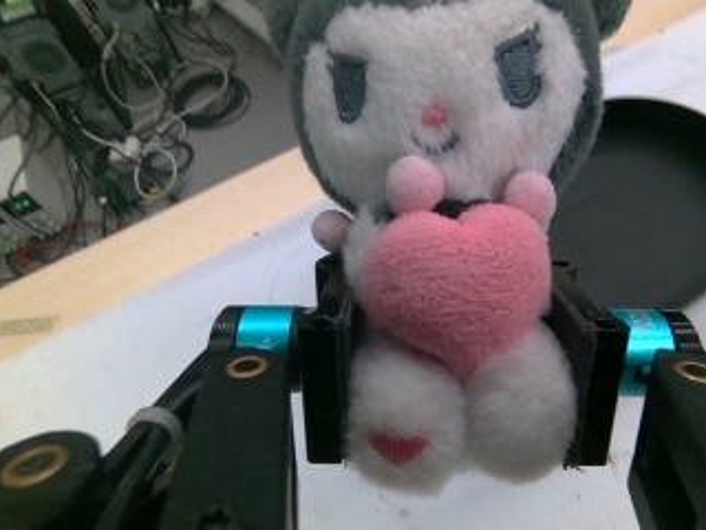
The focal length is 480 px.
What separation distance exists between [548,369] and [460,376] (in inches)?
0.57

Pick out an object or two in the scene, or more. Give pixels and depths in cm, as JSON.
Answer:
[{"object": "tray", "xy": [676, 199], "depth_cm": 31.6}, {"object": "toy", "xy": [446, 274], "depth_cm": 7.4}]

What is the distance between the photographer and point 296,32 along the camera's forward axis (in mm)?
88

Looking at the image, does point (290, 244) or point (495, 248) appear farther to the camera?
point (290, 244)

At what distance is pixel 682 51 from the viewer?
15.45 inches

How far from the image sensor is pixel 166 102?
1.48 meters

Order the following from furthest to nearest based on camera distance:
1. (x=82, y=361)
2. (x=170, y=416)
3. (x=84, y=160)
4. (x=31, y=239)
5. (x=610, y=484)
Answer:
(x=84, y=160), (x=31, y=239), (x=82, y=361), (x=610, y=484), (x=170, y=416)

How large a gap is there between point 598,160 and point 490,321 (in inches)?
12.79

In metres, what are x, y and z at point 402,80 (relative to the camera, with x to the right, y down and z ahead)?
(0.009, -0.032, 0.083)

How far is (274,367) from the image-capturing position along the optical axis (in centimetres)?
7.4

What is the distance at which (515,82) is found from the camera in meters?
0.08

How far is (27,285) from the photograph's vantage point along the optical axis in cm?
38.5

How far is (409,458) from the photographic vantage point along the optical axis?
7.6 centimetres

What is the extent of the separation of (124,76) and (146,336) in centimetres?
141.5

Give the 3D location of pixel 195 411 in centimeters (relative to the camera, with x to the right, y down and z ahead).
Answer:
(-2.1, 1.9, 6.5)

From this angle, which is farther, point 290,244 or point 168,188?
point 168,188

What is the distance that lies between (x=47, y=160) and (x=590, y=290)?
5.009ft

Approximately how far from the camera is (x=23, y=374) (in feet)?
1.07
